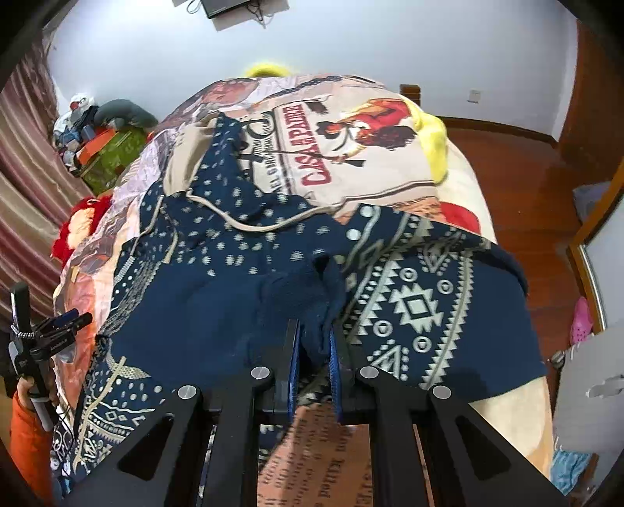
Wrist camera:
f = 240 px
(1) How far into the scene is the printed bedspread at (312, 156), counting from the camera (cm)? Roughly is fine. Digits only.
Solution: 31
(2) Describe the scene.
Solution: A navy garment with white patterns lies on a bed with a colorful printed cover, and a black gripper reaches in from the bottom. Another black gripper device is at the left, near an orange sleeve. The room has white walls, a reddish-brown floor, a curtain on the left and a pile of toys or other colorful items in the far left corner.
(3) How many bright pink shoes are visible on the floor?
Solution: One
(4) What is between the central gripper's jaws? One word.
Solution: Fabric
